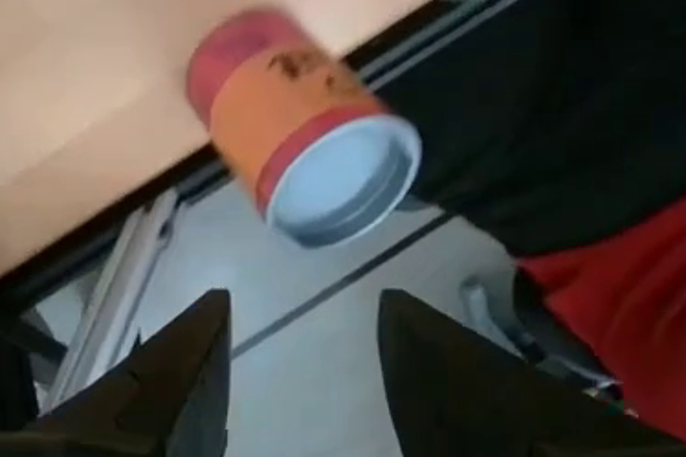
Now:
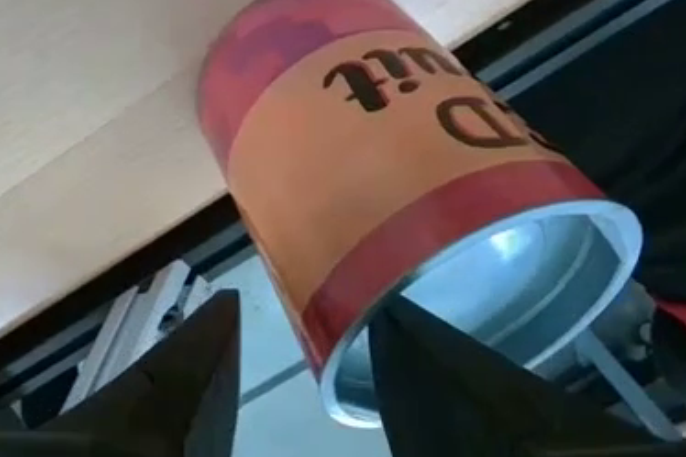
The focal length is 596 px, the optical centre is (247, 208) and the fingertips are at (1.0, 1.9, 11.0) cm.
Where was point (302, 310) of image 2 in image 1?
[255, 180]
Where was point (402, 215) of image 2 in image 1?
[304, 126]
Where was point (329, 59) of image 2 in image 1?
[269, 54]
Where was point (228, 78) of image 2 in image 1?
[213, 63]
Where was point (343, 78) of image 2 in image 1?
[279, 62]
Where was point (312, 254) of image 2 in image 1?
[265, 146]
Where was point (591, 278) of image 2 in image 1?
[399, 173]
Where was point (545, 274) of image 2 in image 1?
[378, 175]
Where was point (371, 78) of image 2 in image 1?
[293, 63]
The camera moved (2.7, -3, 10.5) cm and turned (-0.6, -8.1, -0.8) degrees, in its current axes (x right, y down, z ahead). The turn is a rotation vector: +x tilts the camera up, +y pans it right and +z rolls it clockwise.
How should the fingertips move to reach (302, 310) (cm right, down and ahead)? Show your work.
Same point in image 1: (255, 180)
Lens distortion: small
Without the rotation = (255, 180) rotated by (0.6, 8.1, 0.8) degrees = (340, 174)
Parallax in y = 174 - 310 = -136 px
Pixels from centre = 174 - 208 = -34 px
Depth = (focal length × move down - pixels from centre × move ahead) / parallax = (596 × (-3) - (-34) × 10.5) / (-136) = (-1788 - (-357)) / (-136) = -1431 / (-136) = 10.5 cm
Right of the camera = (x - centre x) × depth / focal length = (302 - 247) × 10.5 / 596 = 1.0 cm
Down from the camera = (y - centre y) × depth / focal length = (310 - 208) × 10.5 / 596 = 1.8 cm
Offset = (right, down, depth) - fingertips = (1.0, 1.8, 10.5) - (1.0, 1.9, 11.0) = (0.0, -0.1, -0.5) cm
Between the fingers? yes
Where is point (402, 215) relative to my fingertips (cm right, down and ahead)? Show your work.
Same point in image 1: (304, 126)
Lens distortion: small
Without the rotation = (304, 126) rotated by (0.6, 8.1, 0.8) degrees = (392, 119)
Parallax in y = 119 - 215 = -96 px
Pixels from centre = 119 - 208 = -89 px
Depth = (focal length × move down - pixels from centre × move ahead) / parallax = (596 × (-3) - (-89) × 10.5) / (-96) = (-1788 - (-934.5)) / (-96) = -853.5 / (-96) = 8.9 cm
Right of the camera = (x - centre x) × depth / focal length = (402 - 247) × 8.9 / 596 = 2.3 cm
Down from the camera = (y - centre y) × depth / focal length = (215 - 208) × 8.9 / 596 = 0.1 cm
Offset = (right, down, depth) - fingertips = (2.3, 0.1, 8.9) - (1.0, 1.9, 11.0) = (1.3, -1.8, -2.1) cm
Between the fingers? no
